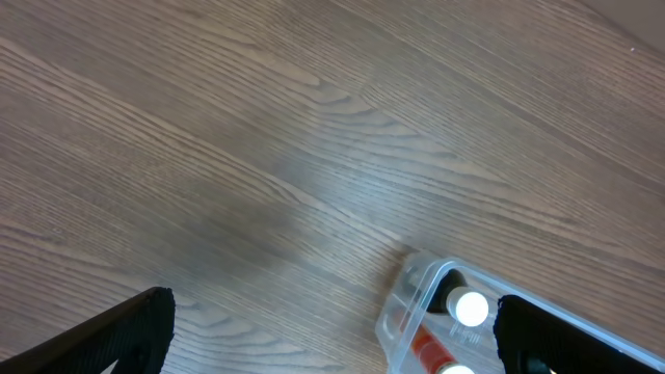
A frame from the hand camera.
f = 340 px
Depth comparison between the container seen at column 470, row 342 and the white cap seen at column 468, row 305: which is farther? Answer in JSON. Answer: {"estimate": "container"}
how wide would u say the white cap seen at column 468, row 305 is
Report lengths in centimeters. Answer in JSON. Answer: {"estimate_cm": 3.5}
